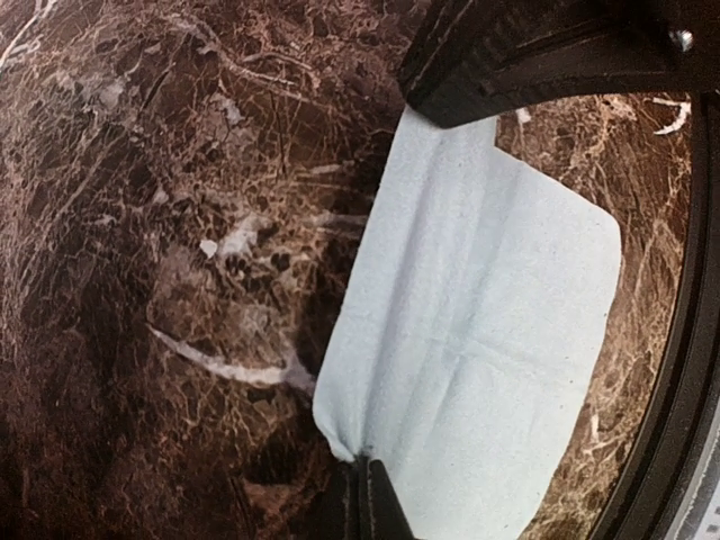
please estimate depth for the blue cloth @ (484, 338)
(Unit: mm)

About 115 millimeters

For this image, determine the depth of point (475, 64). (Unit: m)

About 0.067 meters

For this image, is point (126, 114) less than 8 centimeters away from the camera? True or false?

False

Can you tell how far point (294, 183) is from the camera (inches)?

About 4.6 inches

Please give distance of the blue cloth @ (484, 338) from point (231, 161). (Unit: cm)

About 9.8 centimeters

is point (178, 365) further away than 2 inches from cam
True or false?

True

